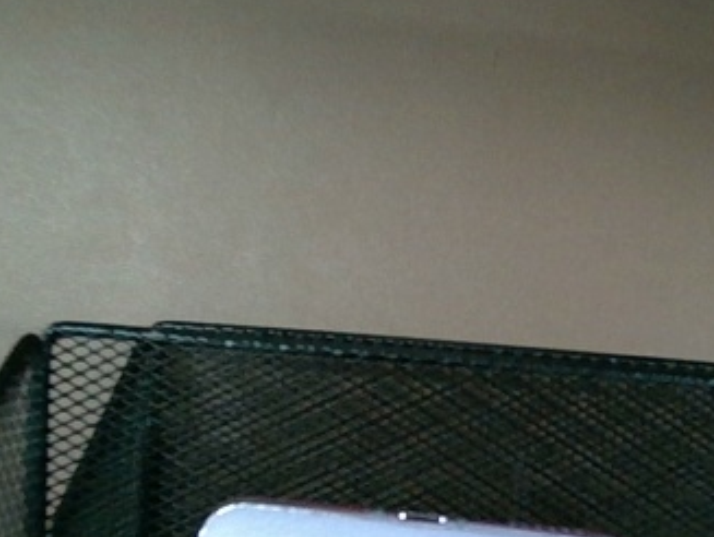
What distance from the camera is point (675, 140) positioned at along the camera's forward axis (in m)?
0.257

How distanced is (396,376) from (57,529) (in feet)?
0.335

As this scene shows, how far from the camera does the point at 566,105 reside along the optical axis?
0.855 ft

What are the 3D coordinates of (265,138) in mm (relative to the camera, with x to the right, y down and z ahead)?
(-27, -39, 268)

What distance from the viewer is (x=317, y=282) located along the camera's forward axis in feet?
0.864

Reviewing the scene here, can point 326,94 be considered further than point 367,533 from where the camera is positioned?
Yes

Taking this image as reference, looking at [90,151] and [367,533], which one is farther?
[90,151]

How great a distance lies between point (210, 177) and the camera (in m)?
0.269

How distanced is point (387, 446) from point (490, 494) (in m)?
0.035

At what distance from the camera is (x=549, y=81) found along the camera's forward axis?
262 mm

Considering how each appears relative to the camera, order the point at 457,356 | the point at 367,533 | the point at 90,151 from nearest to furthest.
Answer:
the point at 367,533 → the point at 457,356 → the point at 90,151

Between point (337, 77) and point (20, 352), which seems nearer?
point (20, 352)

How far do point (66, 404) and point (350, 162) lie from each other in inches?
4.32

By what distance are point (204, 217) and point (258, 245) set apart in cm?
1.9

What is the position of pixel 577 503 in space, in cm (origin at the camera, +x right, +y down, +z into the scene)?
(6.8, 7.3, 25.1)

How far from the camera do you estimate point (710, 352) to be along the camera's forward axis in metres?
0.251

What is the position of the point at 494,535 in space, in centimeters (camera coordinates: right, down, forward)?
(2.2, 4.3, 13.2)

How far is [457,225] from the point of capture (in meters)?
0.261

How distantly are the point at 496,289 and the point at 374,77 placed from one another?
2.93 inches

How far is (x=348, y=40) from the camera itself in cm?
26.8

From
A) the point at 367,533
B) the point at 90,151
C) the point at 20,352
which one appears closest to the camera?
the point at 367,533

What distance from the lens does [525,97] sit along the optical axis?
26.2 centimetres

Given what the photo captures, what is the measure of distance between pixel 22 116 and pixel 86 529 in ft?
0.418
